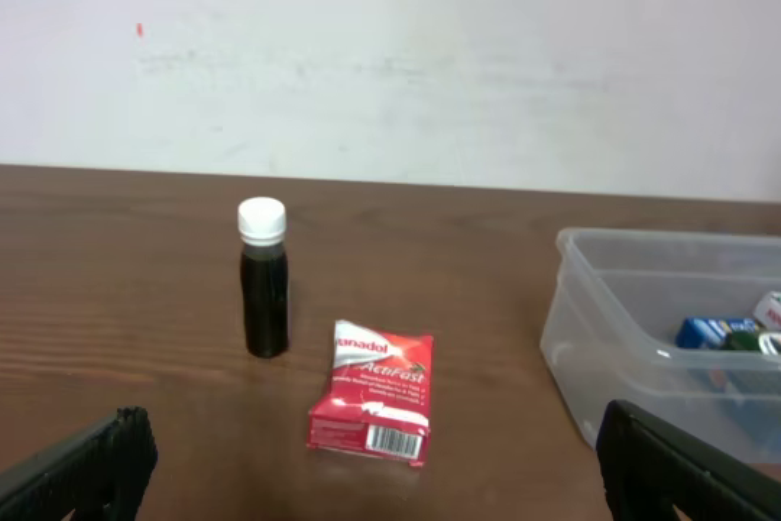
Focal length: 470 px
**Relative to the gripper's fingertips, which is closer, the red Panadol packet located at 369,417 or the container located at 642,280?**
The red Panadol packet

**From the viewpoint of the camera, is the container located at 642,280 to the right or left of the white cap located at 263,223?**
Right

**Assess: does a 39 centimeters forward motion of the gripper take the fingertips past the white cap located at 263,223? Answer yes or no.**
Yes

